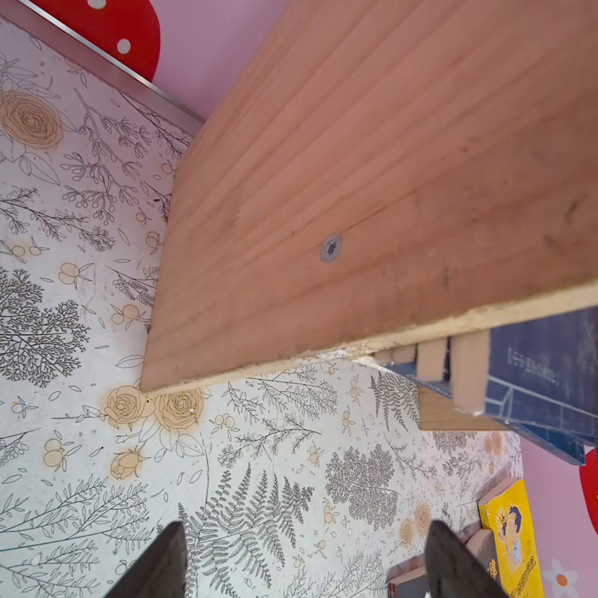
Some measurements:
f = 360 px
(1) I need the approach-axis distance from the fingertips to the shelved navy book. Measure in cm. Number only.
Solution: 5.1
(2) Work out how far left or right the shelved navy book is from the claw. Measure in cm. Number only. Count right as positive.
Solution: 9.1
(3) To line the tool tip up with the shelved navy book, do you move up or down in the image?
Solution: up
